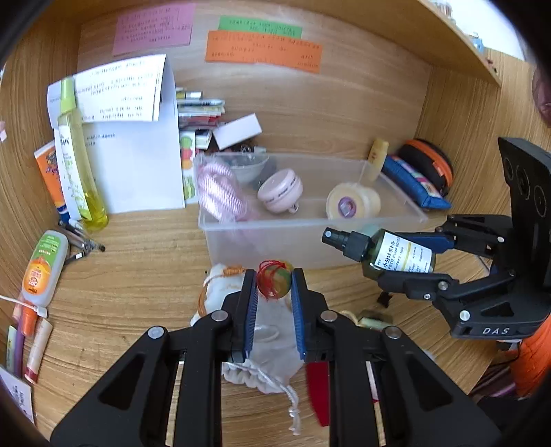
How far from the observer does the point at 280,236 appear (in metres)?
0.185

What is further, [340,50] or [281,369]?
[340,50]

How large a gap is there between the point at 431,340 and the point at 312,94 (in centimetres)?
43.8

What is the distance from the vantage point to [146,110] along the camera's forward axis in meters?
0.159

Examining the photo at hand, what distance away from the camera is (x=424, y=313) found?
192 mm

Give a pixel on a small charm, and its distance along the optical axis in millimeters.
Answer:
(275,283), 111 millimeters

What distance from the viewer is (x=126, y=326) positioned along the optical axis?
143mm

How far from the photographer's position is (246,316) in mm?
82

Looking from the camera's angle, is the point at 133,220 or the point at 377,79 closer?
the point at 133,220

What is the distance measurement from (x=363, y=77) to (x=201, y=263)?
1.497 feet

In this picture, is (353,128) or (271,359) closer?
(271,359)

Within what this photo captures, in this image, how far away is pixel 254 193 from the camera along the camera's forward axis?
1.115 feet

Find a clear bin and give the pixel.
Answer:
(310, 237)

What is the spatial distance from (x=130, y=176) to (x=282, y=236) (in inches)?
9.01

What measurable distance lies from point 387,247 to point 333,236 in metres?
0.045

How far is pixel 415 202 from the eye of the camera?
362mm

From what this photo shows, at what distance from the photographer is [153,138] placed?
219 millimetres

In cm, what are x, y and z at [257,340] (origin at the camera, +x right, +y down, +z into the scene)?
(-1.2, 7.6, 12.2)

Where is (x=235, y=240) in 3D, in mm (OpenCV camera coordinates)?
(-34, 16, 179)
